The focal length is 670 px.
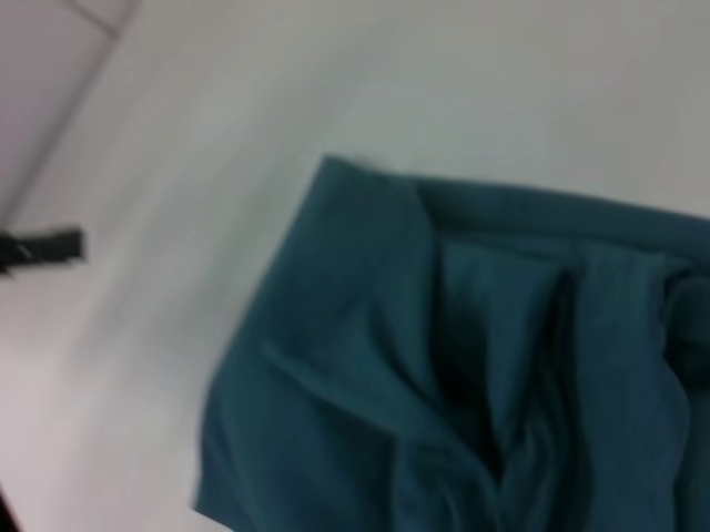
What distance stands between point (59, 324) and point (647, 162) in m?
0.487

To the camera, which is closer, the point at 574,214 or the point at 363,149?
the point at 574,214

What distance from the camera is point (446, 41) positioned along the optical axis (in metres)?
0.432

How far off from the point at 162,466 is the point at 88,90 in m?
0.469

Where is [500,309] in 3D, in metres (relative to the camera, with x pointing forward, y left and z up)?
(0.317, -0.066, -0.019)

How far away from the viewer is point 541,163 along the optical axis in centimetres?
35.9

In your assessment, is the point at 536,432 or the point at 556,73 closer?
the point at 536,432

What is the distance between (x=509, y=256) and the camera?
33.1cm

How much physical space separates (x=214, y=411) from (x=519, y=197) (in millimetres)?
221

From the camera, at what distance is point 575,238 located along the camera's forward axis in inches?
12.94

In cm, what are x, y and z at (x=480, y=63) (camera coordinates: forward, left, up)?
(40.8, -7.2, 12.5)

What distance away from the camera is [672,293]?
289 millimetres

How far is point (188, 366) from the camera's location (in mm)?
465

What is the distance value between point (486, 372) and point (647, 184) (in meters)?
0.118

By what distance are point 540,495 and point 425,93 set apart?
25.3cm

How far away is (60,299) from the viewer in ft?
1.978

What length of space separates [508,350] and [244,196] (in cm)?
26.4

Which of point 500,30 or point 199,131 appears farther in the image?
point 199,131

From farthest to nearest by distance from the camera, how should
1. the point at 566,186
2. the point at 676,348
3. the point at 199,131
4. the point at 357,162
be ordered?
the point at 199,131 > the point at 357,162 > the point at 566,186 > the point at 676,348

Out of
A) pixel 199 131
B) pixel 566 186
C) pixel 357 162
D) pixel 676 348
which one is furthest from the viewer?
pixel 199 131

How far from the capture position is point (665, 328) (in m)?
0.285

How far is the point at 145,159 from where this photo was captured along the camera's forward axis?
60.8 centimetres

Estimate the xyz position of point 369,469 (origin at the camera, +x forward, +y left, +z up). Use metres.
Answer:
(0.344, -0.005, -0.102)
